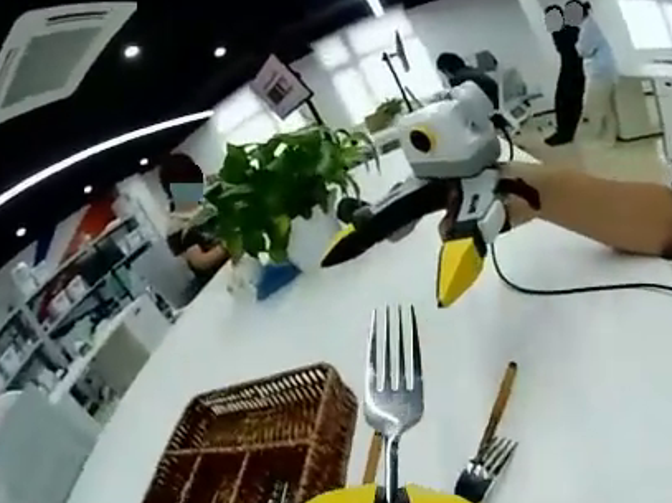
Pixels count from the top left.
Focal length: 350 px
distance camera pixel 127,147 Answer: 4288 mm
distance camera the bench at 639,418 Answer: 157 mm
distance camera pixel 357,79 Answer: 4514 mm
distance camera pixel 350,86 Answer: 4583 mm
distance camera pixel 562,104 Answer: 2685 mm
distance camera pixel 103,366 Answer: 2497 mm
